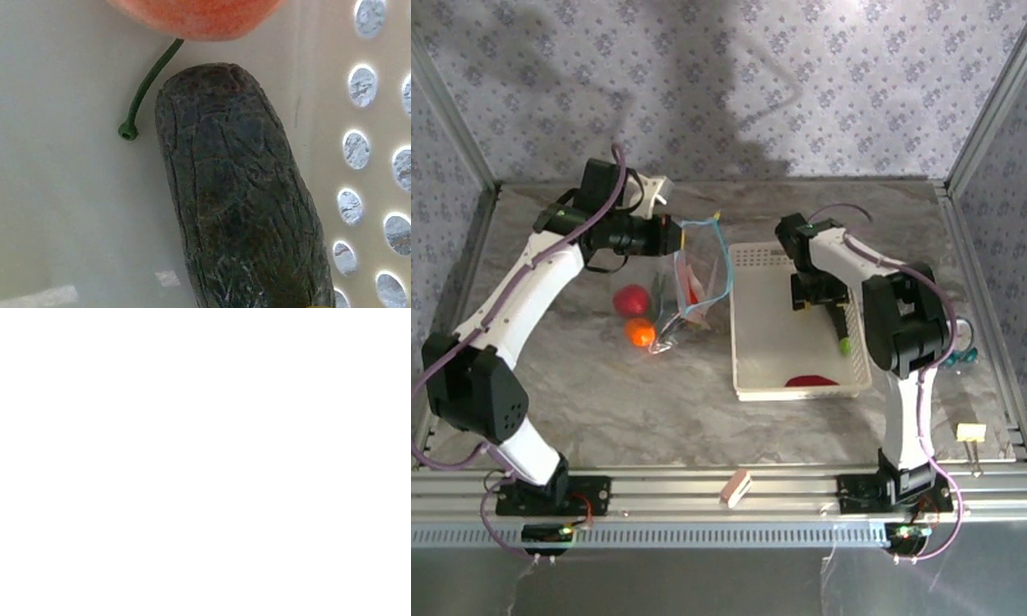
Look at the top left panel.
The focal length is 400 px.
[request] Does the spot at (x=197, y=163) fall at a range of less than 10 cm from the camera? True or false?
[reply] True
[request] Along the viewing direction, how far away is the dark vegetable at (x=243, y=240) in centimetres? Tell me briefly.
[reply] 8.0 cm or so.
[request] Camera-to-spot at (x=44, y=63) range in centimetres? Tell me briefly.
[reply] Roughly 8.4 cm.
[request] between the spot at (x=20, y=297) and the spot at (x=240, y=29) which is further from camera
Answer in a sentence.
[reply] The more distant is the spot at (x=20, y=297).
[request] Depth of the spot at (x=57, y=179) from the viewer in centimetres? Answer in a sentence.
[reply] That's 9.2 cm.
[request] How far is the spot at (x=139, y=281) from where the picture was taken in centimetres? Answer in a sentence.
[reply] I'd say 10.8 cm.
